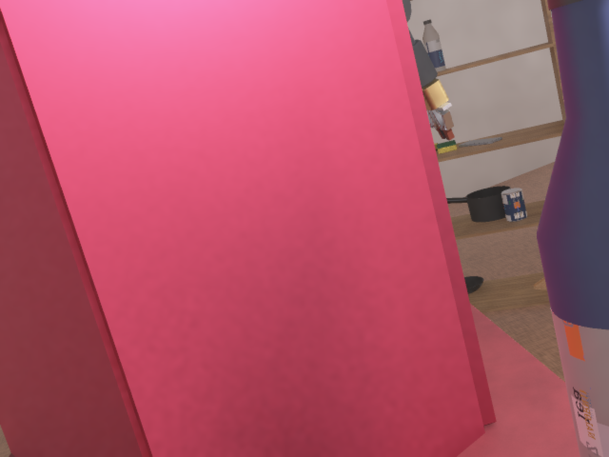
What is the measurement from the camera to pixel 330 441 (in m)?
0.414

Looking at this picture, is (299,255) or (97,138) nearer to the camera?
(97,138)

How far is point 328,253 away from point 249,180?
7.1 cm

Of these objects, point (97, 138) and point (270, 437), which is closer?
point (97, 138)

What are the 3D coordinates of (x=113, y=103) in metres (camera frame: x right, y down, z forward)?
(-0.094, -0.061, 0.330)

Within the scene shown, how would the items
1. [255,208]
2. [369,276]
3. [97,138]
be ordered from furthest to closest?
[369,276], [255,208], [97,138]

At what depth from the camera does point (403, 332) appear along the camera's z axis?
1.486 ft

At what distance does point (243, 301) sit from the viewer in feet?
1.232

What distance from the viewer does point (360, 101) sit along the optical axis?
0.429 meters

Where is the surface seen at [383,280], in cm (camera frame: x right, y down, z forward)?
(5.2, 3.4, 44.1)

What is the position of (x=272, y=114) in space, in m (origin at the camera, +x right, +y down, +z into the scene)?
(-0.018, -0.066, 0.388)

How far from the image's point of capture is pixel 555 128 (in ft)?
7.833

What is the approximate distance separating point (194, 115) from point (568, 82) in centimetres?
18.5

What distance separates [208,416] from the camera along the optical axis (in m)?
0.362

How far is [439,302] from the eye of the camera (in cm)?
47.4

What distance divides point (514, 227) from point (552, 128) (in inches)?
15.08

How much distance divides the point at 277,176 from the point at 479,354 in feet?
0.723

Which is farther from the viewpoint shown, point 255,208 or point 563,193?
point 255,208

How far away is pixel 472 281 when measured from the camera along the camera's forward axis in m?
2.766

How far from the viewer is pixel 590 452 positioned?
316 millimetres

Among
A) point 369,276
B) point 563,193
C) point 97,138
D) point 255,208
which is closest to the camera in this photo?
point 563,193

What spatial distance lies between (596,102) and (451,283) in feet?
0.750

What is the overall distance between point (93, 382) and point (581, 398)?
9.86 inches
